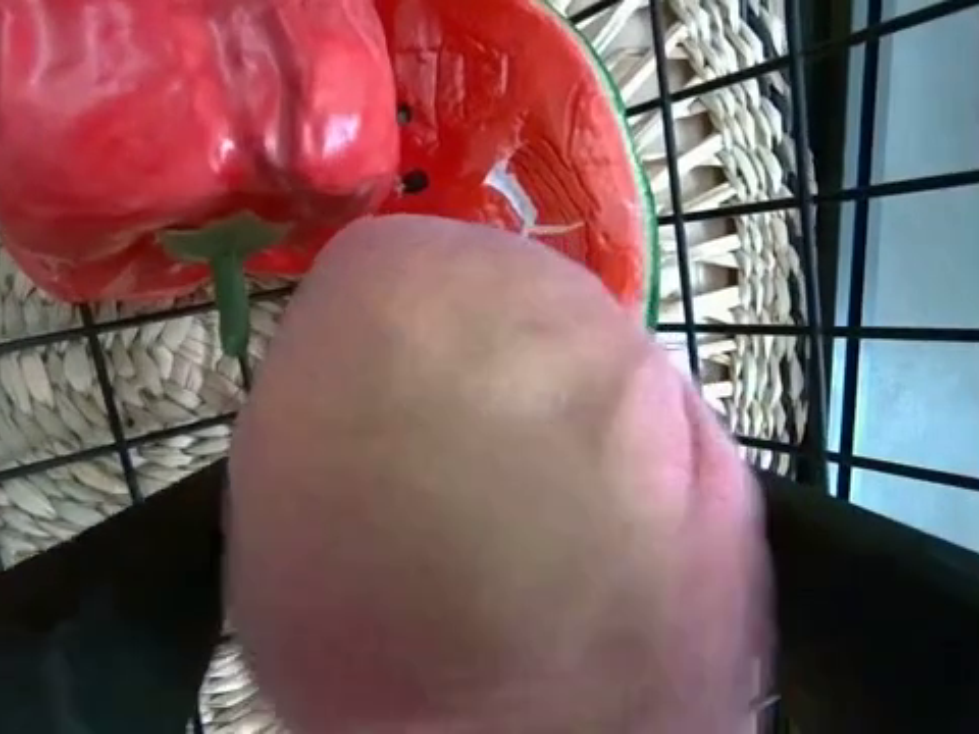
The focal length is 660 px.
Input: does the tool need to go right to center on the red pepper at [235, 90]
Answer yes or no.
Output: No
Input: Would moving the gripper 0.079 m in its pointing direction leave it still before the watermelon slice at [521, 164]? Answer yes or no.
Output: No
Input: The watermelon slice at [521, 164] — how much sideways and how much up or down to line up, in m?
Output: right 0.009 / up 0.048
